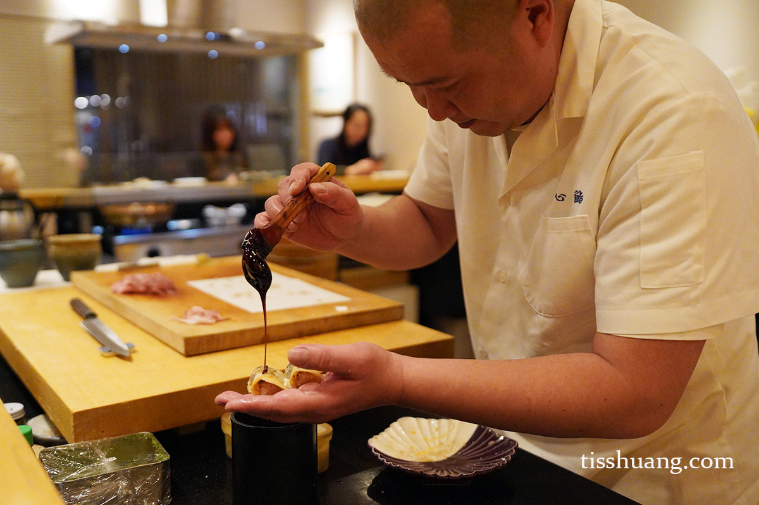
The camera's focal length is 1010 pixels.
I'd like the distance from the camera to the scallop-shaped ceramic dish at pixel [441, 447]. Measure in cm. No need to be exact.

Roughly 111 centimetres

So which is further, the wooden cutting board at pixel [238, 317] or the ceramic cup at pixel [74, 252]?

The ceramic cup

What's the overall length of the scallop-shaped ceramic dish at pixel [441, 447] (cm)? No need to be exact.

Roughly 16 centimetres

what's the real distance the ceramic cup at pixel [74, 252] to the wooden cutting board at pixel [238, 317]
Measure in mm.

Roughly 455 millimetres

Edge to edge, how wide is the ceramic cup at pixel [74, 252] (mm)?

Roughly 90 millimetres

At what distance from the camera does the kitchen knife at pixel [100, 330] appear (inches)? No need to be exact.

Roughly 52 inches

